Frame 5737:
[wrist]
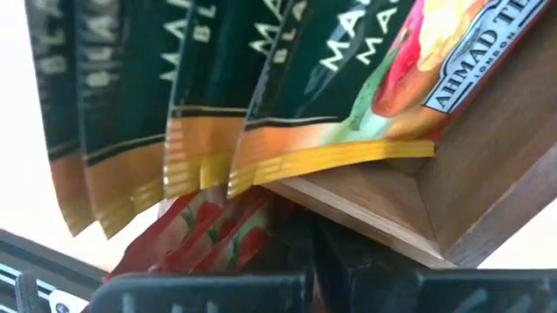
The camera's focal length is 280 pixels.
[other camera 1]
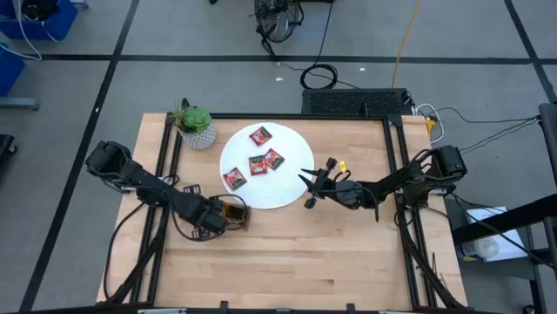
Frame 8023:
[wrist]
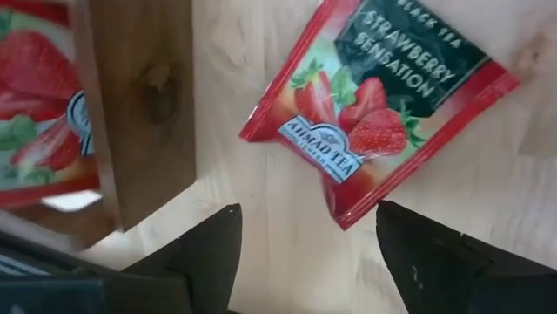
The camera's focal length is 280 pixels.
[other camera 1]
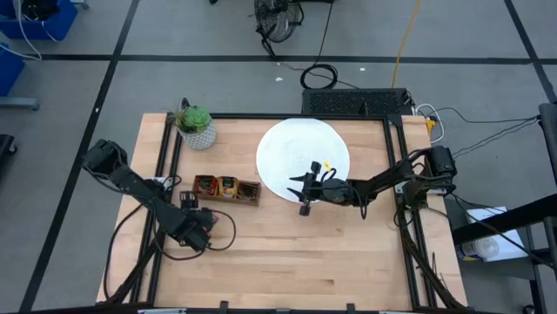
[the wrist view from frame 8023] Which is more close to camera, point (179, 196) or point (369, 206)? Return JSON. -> {"result": "point (369, 206)"}
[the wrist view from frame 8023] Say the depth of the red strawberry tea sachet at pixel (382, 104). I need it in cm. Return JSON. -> {"result_cm": 10.1}
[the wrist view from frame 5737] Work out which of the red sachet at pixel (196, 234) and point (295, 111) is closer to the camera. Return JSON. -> {"result": "point (295, 111)"}
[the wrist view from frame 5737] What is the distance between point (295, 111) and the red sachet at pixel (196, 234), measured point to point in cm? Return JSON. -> {"result_cm": 5.1}
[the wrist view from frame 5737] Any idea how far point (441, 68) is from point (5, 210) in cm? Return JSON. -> {"result_cm": 26.3}
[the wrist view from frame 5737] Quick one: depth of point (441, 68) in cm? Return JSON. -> {"result_cm": 7.1}
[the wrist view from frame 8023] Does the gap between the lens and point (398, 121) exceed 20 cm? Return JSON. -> {"result": false}
